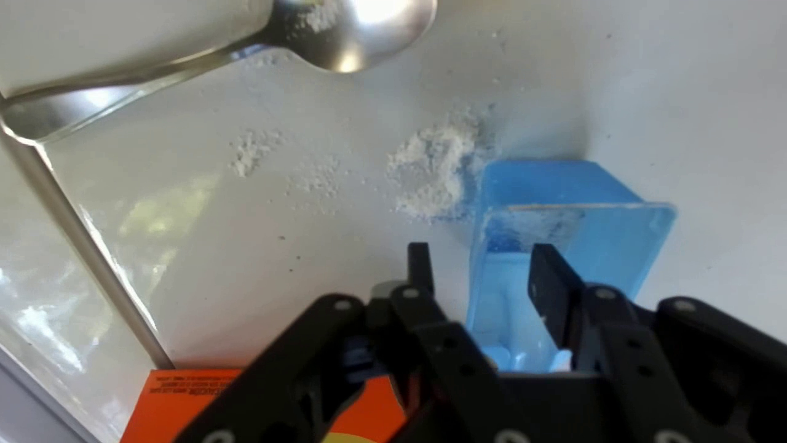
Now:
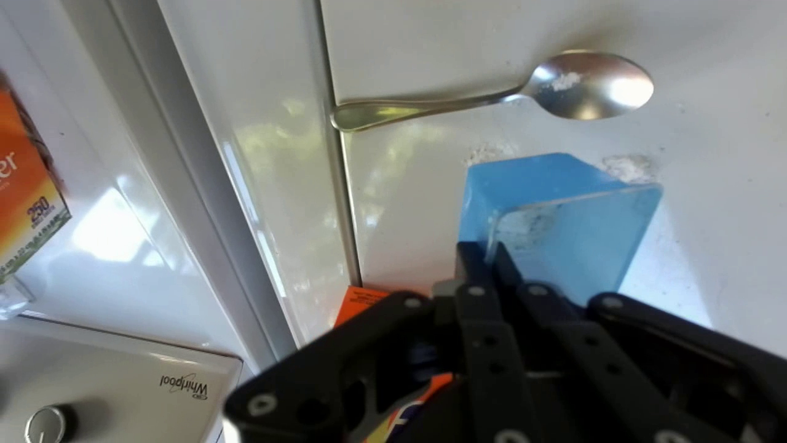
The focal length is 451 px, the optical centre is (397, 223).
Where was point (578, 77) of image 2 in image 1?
[336, 4]
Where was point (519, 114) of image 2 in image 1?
[282, 79]
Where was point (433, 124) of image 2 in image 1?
[165, 113]
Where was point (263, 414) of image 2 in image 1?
on the gripper
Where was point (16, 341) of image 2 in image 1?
out of view
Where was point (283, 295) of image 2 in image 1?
[68, 398]
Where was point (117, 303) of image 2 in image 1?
out of view
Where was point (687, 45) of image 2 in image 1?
out of view
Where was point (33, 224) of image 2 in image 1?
out of view
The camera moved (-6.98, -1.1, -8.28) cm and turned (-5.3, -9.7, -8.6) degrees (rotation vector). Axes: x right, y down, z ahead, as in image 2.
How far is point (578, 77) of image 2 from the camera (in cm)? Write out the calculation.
Same point in image 1: (336, 4)
Lens distortion: small
With the camera's turn undone = (336, 4) rotated by (5.3, 9.7, 8.6) degrees = (450, -51)
Parallax in x = 450 - 578 = -128 px
Pixels from centre = 450 - 397 = 53 px
Depth = (focal length · move right - pixels from centre · move ahead) / parallax = (451 · (-6.98) - 53 · (-8.28)) / (-128) = (-3147.98 - (-438.84)) / (-128) = -2709.14 / (-128) = 21.2 cm
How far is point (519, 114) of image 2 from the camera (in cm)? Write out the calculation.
Same point in image 1: (282, 79)
Lens distortion: small
With the camera's turn undone = (282, 79) rotated by (5.3, 9.7, 8.6) degrees = (384, 26)
Parallax in x = 384 - 519 = -135 px
Pixels from centre = 384 - 397 = -13 px
Depth = (focal length · move right - pixels from centre · move ahead) / parallax = (451 · (-6.98) - (-13) · (-8.28)) / (-135) = (-3147.98 - 107.64) / (-135) = -3255.62 / (-135) = 24.1 cm
